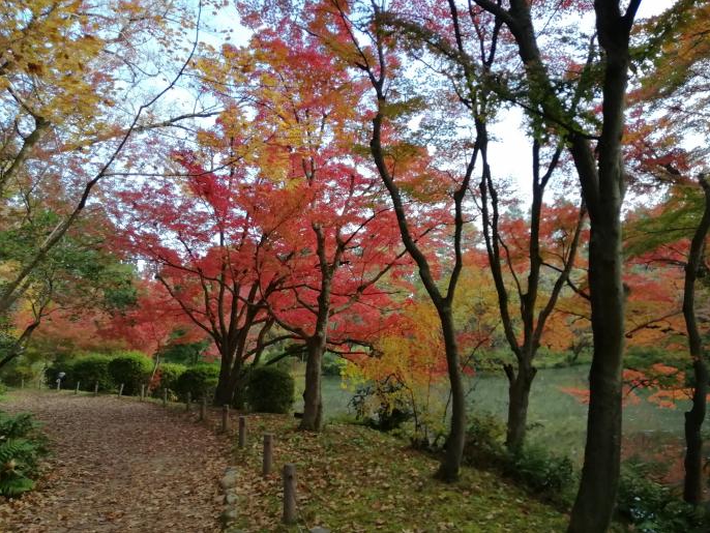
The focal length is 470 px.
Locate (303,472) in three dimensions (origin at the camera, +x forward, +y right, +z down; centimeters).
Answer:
(699, -76, 305)

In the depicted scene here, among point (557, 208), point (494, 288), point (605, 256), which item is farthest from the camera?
point (494, 288)

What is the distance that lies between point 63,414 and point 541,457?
42.8 feet

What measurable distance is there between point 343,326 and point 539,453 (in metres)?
5.88

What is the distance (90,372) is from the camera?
2121cm

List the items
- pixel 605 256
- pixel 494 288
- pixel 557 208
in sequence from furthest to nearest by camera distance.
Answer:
pixel 494 288 > pixel 557 208 > pixel 605 256

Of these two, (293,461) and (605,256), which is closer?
(605,256)

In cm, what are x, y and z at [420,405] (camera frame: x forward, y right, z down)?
(929, 130, 273)

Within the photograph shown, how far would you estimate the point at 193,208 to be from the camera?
1106 cm

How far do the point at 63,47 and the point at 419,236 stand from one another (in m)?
7.27

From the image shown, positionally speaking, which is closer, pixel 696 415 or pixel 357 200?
pixel 696 415

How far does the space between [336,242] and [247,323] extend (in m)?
4.52

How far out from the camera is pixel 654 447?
14.1 meters

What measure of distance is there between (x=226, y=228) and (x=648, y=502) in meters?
9.47

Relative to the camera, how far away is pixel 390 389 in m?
10.1

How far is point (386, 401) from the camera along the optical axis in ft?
34.0

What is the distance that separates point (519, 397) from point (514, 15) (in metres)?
6.22

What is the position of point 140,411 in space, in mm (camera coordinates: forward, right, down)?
(14667, -6675, 4502)

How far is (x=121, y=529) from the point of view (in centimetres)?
538

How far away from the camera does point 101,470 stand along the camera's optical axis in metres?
7.84

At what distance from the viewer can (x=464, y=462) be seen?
7915 millimetres

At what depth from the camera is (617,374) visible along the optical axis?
4060mm
